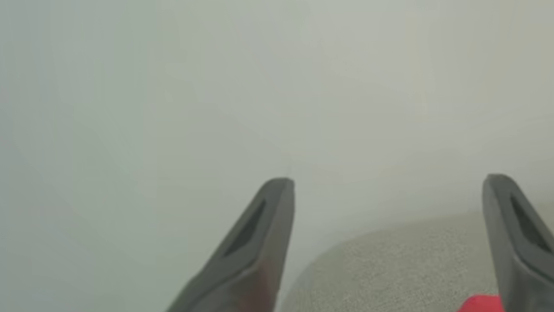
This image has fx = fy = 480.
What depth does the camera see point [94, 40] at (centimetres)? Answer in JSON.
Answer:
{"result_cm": 41.8}
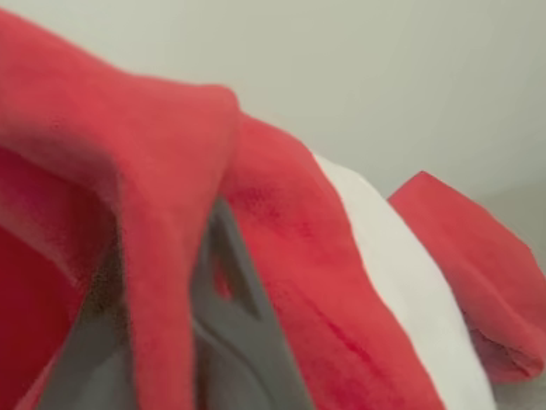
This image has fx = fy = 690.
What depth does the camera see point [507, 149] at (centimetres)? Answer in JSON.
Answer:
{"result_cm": 82.4}
